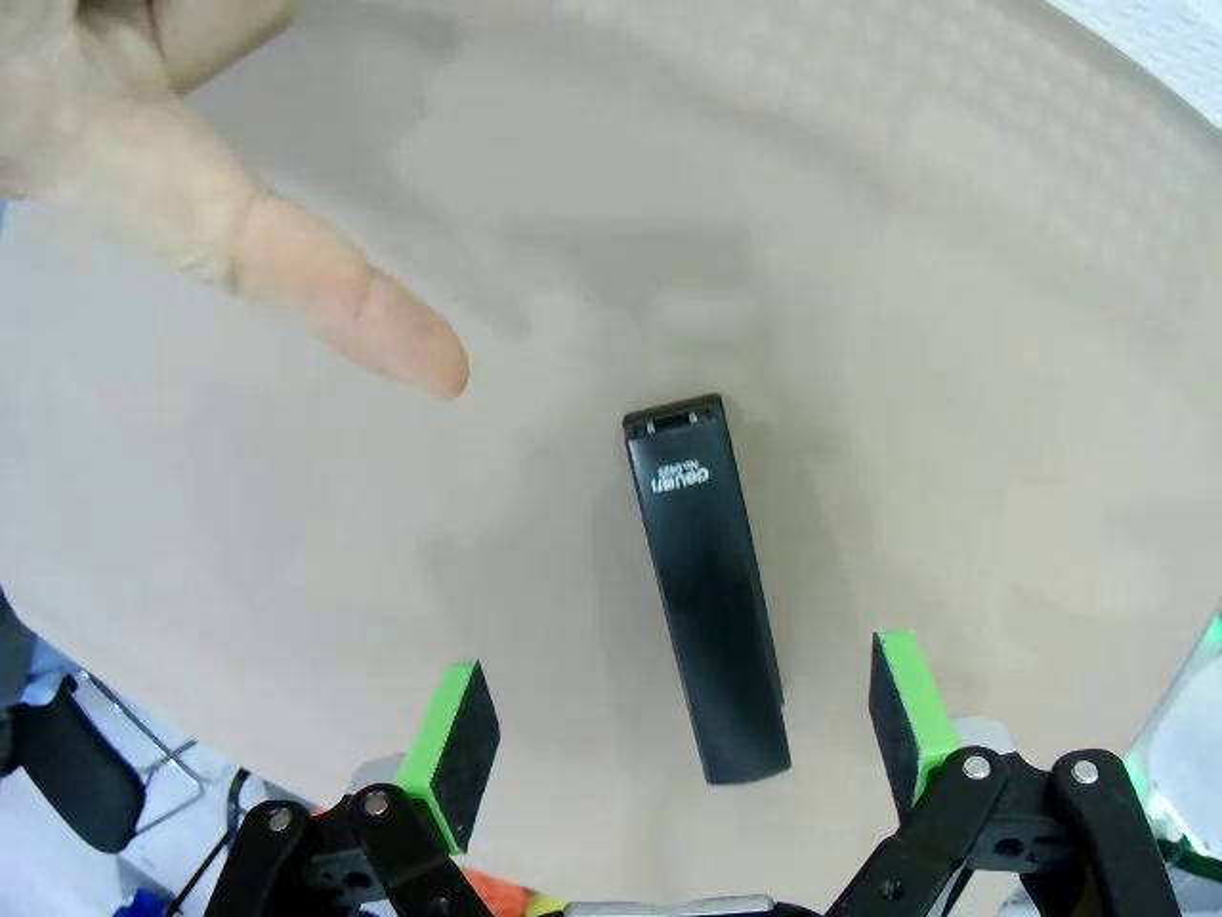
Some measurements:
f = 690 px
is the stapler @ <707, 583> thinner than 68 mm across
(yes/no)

yes

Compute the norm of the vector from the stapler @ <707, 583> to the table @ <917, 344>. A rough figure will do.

106 mm

